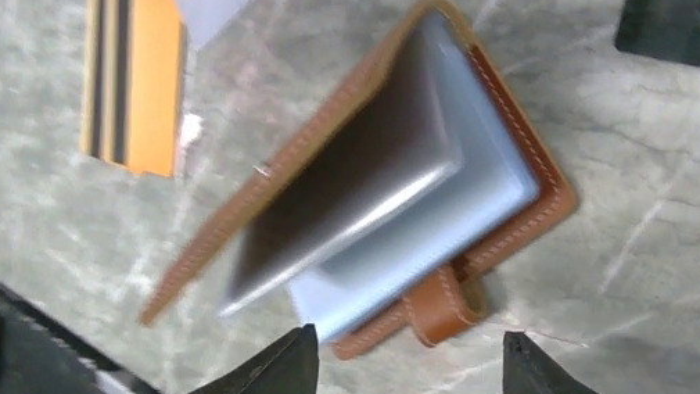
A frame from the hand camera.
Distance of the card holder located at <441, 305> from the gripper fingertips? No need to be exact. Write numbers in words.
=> Four centimetres.
